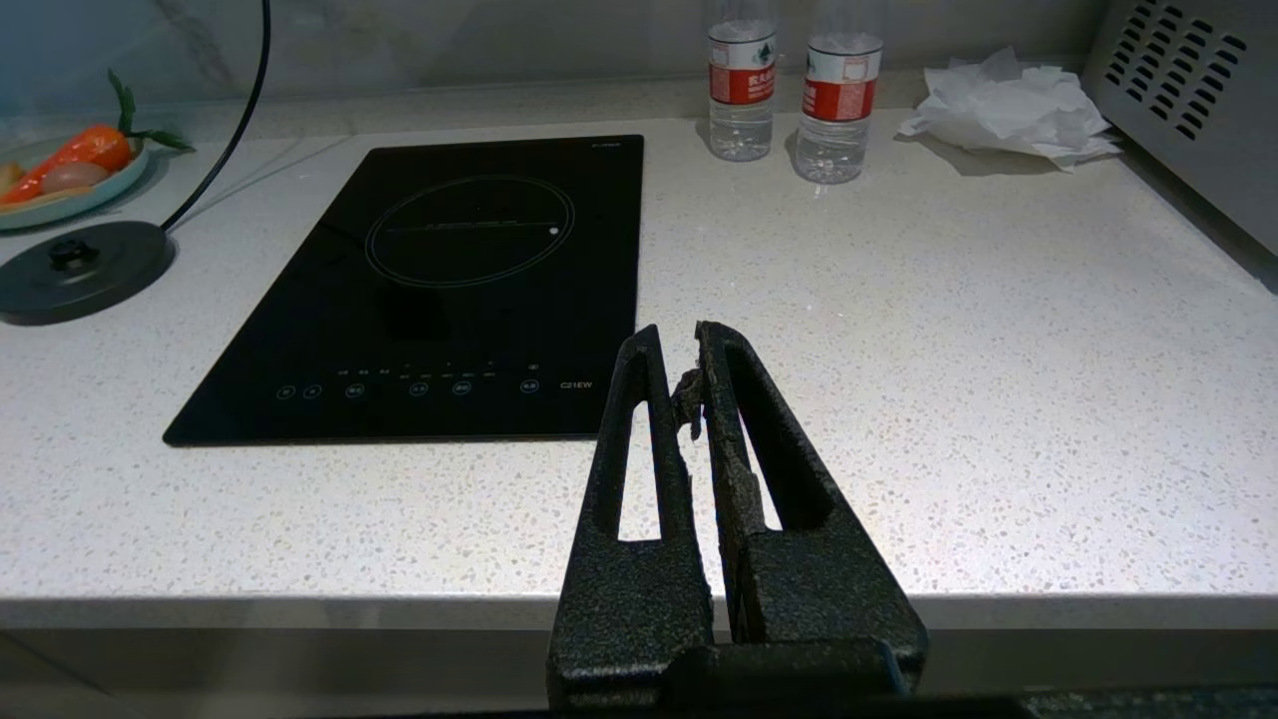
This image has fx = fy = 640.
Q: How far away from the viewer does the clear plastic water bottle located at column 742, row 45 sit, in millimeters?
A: 585 mm.
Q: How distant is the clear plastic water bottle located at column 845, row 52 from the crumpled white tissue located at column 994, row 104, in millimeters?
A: 209 mm.
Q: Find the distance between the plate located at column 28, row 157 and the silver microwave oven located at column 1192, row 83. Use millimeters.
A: 1173 mm.
